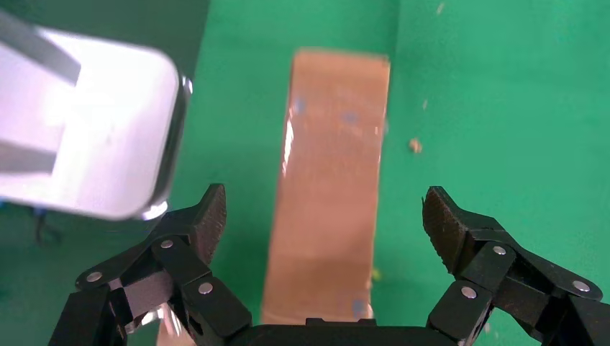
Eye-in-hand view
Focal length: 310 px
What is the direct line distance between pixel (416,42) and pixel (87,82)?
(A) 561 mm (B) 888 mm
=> B
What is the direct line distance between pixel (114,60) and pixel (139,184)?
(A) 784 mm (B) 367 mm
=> B
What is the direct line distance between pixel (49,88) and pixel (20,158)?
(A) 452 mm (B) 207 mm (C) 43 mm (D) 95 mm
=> B
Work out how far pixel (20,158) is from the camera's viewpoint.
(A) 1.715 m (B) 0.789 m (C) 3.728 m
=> B
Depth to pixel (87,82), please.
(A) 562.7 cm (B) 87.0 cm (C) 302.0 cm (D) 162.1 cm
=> B
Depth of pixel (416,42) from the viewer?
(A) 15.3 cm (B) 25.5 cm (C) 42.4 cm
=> C
